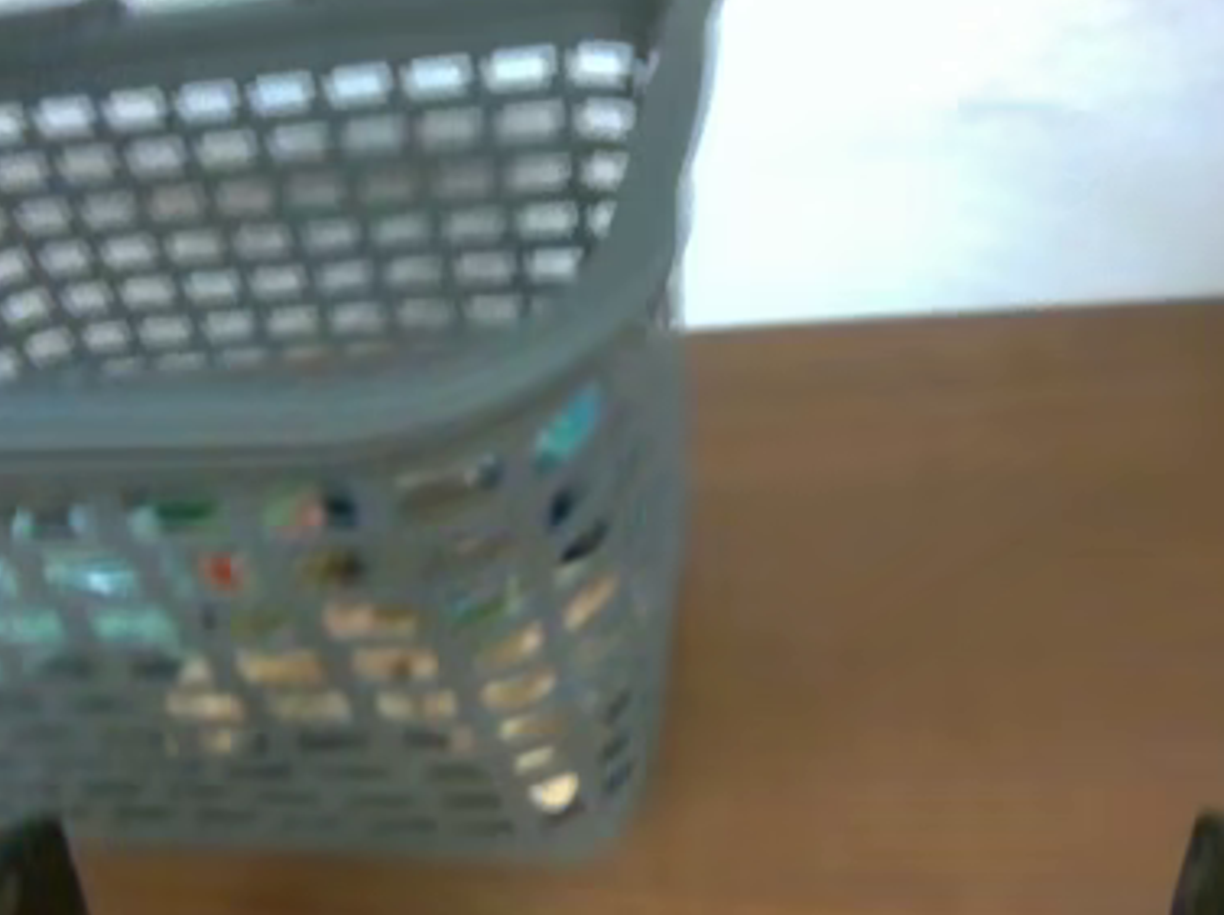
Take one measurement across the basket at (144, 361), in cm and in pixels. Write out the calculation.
Real size ≈ 35.5 cm
Opposite edges: (162, 11), (162, 838)
Size in the image = 838 - 11 = 827 px
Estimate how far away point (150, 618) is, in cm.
30.3
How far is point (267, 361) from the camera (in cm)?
55.6
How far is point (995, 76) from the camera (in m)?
0.57
